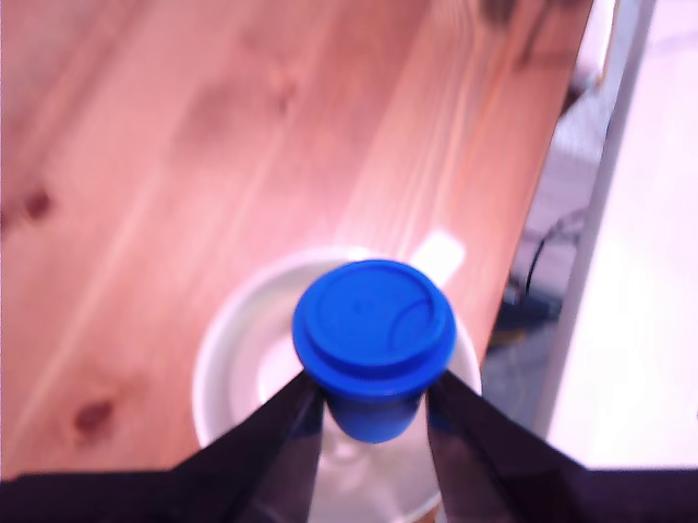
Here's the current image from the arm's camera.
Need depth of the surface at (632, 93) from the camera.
In this image, the depth of the surface at (632, 93) is roughly 10.3 inches.
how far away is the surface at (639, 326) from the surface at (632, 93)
The straight-line distance between the surface at (632, 93) and the surface at (639, 326) is 4.9 inches.
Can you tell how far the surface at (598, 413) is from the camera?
From the lens, the surface at (598, 413) is about 8.4 inches away.
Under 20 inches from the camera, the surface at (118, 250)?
Yes.
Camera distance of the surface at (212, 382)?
From the viewpoint of this photo, the surface at (212, 382) is 5.7 inches away.
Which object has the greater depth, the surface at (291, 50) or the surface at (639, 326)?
Given the surface at (291, 50) and the surface at (639, 326), the farther one from the lens is the surface at (291, 50).
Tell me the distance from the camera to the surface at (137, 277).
From the viewpoint of this photo, the surface at (137, 277) is 9.0 inches away.
